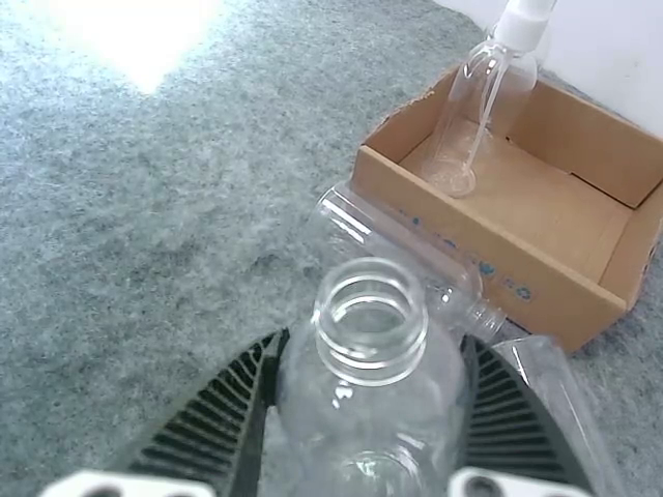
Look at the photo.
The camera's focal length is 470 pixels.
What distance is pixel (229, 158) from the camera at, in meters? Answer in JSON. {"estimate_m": 0.317}
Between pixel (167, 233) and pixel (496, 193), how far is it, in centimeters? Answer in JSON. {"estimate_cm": 22.5}
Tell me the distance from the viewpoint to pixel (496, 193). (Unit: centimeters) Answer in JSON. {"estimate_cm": 33.7}
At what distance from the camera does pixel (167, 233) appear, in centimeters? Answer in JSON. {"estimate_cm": 27.2}
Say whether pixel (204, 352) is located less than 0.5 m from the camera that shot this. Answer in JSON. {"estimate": true}
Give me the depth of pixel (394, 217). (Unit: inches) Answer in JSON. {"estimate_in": 10.8}
